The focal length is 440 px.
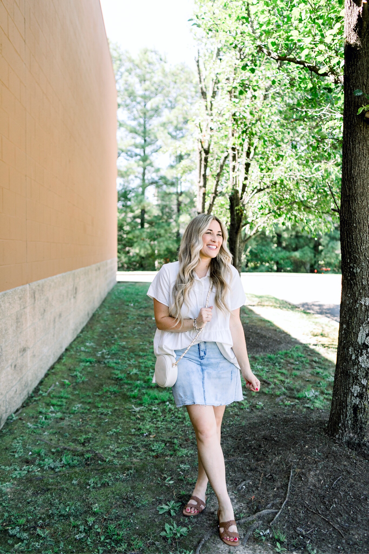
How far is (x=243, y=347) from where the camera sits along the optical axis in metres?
2.82

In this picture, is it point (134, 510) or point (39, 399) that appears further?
point (39, 399)

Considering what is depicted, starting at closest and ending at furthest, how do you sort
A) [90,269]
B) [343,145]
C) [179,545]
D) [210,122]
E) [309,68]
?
[179,545], [343,145], [309,68], [210,122], [90,269]

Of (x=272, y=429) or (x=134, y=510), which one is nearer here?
(x=134, y=510)

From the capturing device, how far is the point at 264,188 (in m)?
8.25

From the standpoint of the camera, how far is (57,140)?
6043 mm

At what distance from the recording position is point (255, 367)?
6297 millimetres

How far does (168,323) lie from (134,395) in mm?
2756

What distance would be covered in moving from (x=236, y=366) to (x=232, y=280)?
54 centimetres

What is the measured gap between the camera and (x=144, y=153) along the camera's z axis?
31.0 metres

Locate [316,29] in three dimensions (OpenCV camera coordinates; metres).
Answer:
(1.39, -2.61, 4.61)

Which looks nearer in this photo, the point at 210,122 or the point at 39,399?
the point at 39,399

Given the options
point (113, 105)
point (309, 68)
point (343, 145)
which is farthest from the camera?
point (113, 105)

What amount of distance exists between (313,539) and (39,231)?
4077mm

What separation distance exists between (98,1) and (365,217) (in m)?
11.1

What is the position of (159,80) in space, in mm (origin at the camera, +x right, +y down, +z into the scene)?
(-1783, -14237, 31688)

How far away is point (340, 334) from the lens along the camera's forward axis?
341 centimetres

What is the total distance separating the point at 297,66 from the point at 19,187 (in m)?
3.48

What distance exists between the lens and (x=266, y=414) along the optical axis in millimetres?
4469

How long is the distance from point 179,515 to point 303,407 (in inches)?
91.6

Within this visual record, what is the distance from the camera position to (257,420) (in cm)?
425

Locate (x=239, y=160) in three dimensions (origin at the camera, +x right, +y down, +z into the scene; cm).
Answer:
(108, -229, 859)

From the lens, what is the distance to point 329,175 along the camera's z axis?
305 inches
